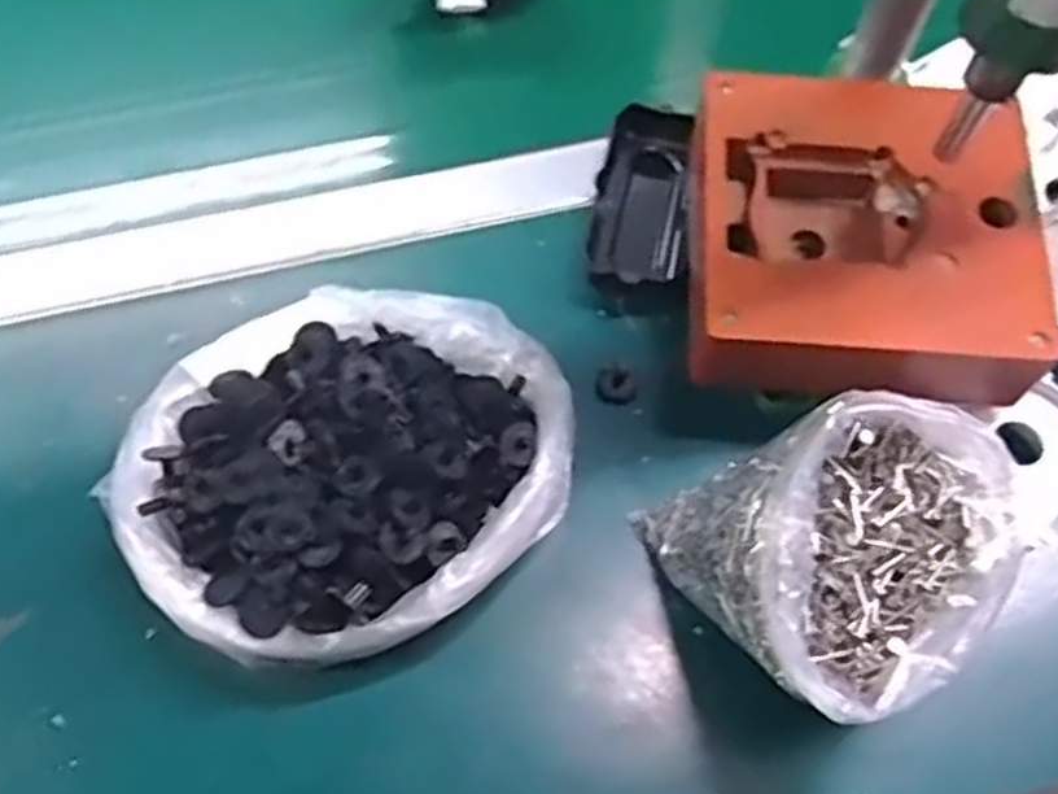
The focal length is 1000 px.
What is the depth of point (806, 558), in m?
0.348
